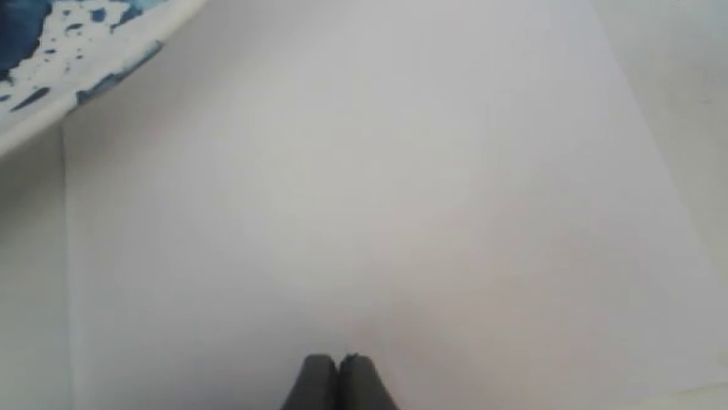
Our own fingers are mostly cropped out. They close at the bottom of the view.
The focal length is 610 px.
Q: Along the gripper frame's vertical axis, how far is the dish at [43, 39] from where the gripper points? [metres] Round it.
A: up by 0.07 m
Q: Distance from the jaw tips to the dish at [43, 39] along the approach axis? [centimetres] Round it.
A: 2 cm
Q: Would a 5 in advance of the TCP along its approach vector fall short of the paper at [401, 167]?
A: no
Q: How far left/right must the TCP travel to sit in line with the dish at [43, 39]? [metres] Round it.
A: left by 0.06 m
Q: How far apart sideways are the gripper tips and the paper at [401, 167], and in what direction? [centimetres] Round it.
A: right by 2 cm
